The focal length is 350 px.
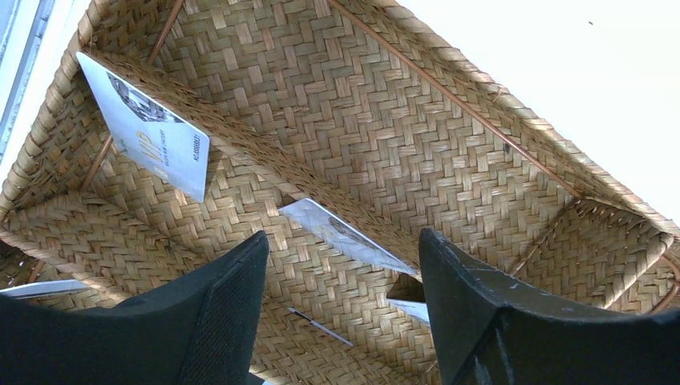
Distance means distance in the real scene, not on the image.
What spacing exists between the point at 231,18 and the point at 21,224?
14.8cm

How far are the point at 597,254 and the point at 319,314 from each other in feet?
0.576

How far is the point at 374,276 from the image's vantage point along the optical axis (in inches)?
9.33

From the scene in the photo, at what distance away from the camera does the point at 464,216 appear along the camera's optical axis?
233mm

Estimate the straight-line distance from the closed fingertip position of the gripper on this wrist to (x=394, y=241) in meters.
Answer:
0.057

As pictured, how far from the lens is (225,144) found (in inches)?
5.93

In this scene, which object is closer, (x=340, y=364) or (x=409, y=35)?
(x=409, y=35)

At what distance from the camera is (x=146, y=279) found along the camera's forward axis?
7.25 inches

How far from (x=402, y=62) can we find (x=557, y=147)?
9.8 cm

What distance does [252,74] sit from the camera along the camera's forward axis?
20.5 cm

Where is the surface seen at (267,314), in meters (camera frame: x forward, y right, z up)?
(0.223, -0.050, -0.078)

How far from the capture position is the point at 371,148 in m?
0.219

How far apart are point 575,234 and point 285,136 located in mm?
192

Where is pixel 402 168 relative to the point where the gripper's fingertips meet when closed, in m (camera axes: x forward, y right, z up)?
(0.074, 0.036, 0.035)

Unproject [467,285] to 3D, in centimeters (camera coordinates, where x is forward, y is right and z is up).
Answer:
(8.8, 3.1, -2.4)

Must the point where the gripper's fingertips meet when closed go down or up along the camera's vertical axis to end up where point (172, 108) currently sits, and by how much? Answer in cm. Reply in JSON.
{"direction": "up", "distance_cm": 5.4}

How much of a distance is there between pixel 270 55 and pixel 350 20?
0.167 feet

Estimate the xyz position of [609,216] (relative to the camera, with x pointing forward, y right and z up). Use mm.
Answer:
(202, 155, -14)

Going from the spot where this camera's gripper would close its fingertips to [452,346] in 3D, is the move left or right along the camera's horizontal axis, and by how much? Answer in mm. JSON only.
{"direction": "right", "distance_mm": 32}

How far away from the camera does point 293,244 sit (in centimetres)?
22.8

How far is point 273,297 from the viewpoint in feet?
0.776

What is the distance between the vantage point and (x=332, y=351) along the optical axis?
230 mm

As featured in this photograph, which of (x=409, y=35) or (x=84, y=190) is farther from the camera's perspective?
(x=84, y=190)

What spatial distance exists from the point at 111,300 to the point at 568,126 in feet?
1.024

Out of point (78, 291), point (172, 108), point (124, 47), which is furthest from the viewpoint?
point (78, 291)

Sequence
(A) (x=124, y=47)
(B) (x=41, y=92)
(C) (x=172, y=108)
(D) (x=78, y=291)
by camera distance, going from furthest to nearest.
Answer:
(D) (x=78, y=291) > (B) (x=41, y=92) > (A) (x=124, y=47) > (C) (x=172, y=108)
